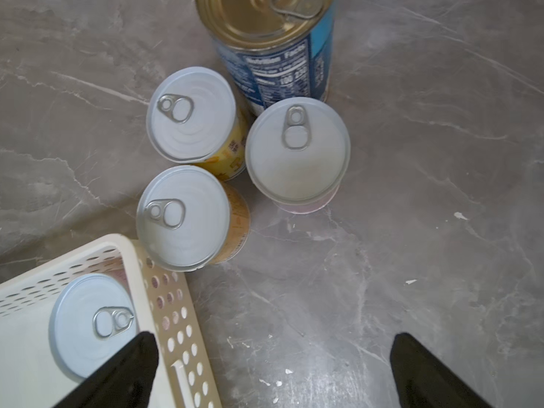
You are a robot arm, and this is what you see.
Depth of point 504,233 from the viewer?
213 millimetres
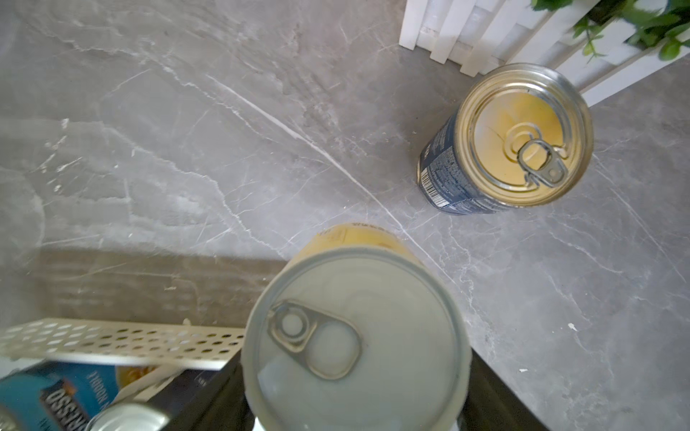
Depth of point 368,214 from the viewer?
266 millimetres
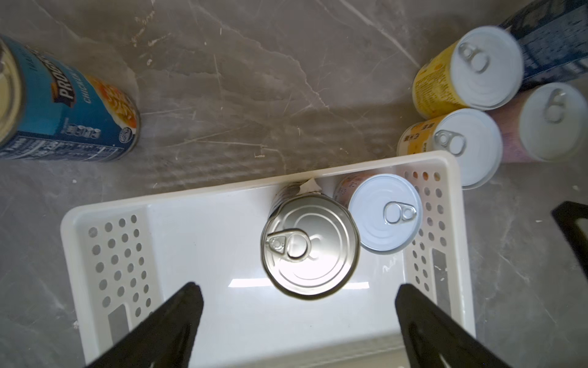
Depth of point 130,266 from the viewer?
213 millimetres
